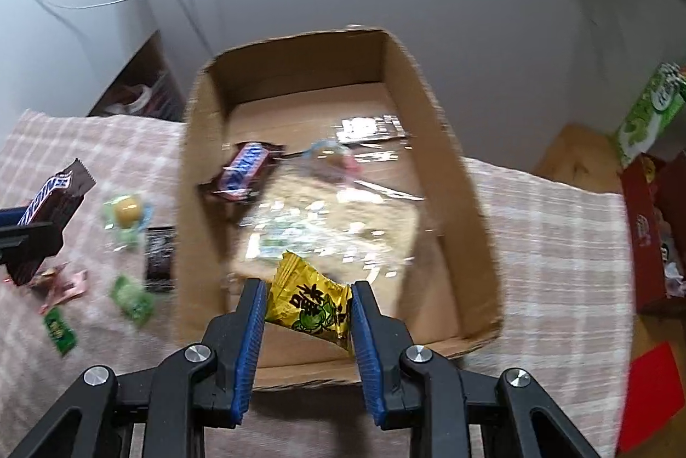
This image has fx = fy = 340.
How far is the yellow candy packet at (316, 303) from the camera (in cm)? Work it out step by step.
True size: about 2.2 cm
Endpoints: (305, 333), (327, 278)
Size in pixels = sqrt((327 - 305)^2 + (333 - 278)^2) = 59 px
Depth = focal length * true size / size in pixels = 340 * 2.2 / 59 = 12.7 cm
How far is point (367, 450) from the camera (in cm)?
16.7
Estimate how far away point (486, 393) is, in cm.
6.6
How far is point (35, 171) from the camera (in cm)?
32.4
